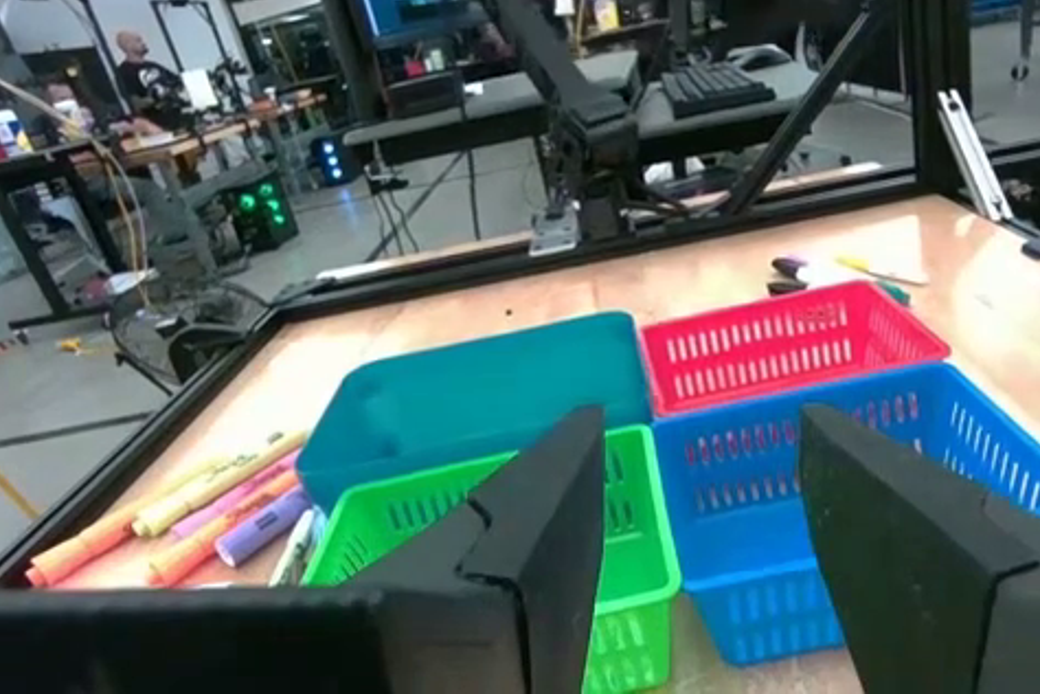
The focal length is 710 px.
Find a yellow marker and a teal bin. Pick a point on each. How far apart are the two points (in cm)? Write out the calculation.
Yellow marker: at (255, 460), depth ≈ 46.5 cm
Teal bin: at (450, 405), depth ≈ 46.3 cm
Offset across the image ≈ 13.5 cm
Depth offset = 46.5 − 46.3 = 0.2 cm
Distance = √(offset across the image² + depth offset²) = √(13.5² + 0.2²) = 13.5 cm
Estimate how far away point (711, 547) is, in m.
0.342
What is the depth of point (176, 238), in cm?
352.1
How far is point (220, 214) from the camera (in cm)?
371.5
